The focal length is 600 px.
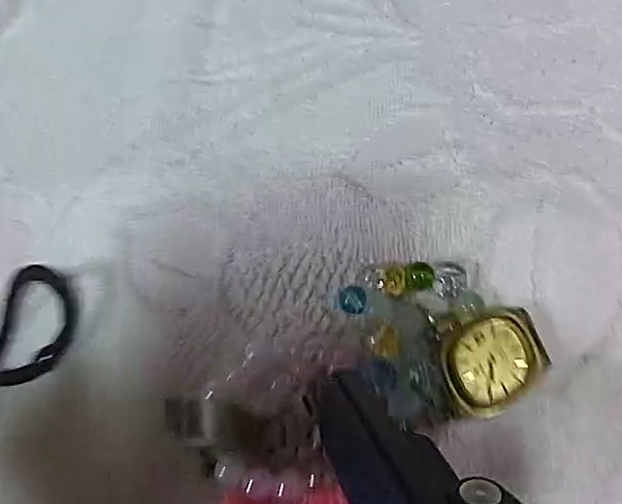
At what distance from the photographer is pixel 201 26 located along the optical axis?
0.264m

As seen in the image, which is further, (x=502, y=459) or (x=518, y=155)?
(x=518, y=155)

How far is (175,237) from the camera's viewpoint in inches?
7.60

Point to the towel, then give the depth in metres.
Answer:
(522, 37), 0.204 metres

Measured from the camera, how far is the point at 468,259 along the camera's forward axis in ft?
0.537

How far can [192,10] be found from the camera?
27.6 cm

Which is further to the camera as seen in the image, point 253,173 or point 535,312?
point 253,173

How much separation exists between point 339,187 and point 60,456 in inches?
4.71

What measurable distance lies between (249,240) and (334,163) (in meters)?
0.037

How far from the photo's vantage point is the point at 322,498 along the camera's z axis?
5.27 inches

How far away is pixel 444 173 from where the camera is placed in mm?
180

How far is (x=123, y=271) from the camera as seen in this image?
0.631ft

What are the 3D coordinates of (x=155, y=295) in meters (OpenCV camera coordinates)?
(-0.049, 0.014, 0.184)

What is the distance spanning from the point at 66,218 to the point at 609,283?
0.187 metres

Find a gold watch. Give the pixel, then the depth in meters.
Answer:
(493, 357), 0.140 meters

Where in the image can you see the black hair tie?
(36, 323)

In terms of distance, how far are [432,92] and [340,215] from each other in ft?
0.191

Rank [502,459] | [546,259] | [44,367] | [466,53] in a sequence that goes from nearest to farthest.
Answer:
[502,459] → [546,259] → [44,367] → [466,53]

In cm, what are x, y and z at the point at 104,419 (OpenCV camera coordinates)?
(-6.0, 5.1, 16.7)

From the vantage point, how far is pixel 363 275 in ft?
0.555
